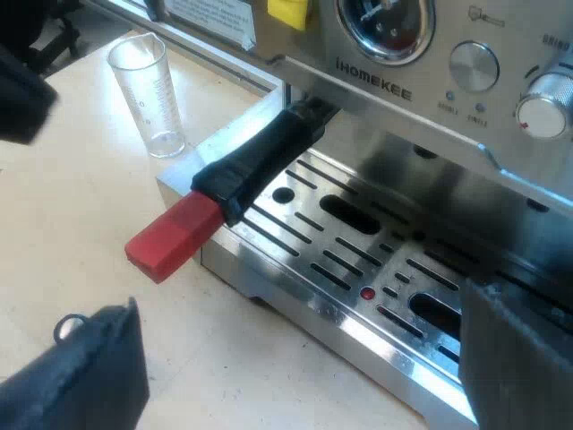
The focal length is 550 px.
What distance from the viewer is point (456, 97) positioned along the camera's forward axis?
0.718 ft

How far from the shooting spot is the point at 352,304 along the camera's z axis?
0.390 m

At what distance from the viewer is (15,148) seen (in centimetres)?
59.9

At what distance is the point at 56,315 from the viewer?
0.461 m

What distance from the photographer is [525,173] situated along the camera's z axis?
218mm

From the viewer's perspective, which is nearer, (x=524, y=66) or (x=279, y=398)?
(x=524, y=66)

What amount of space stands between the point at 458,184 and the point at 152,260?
0.239 m

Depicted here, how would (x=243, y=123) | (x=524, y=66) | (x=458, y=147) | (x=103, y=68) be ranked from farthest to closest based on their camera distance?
1. (x=103, y=68)
2. (x=243, y=123)
3. (x=458, y=147)
4. (x=524, y=66)

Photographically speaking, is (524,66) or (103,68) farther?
(103,68)

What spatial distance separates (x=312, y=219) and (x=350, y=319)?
3.68 inches

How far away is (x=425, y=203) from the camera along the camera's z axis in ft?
1.428

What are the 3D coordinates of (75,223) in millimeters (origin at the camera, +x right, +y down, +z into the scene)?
(-209, -1, 526)

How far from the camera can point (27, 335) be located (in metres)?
0.450

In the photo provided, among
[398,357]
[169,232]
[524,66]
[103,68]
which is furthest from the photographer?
[103,68]

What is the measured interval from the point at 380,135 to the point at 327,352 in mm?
173

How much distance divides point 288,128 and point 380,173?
16.1 centimetres

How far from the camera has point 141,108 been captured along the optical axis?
51.7 cm

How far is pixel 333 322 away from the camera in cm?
38.6

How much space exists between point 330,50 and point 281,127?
0.068 metres

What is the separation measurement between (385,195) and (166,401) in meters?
0.235

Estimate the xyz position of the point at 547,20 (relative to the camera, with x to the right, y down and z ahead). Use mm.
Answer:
(81, -65, 176)

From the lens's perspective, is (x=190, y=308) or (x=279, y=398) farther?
(x=190, y=308)

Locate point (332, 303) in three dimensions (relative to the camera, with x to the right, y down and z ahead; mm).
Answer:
(27, 57, 393)
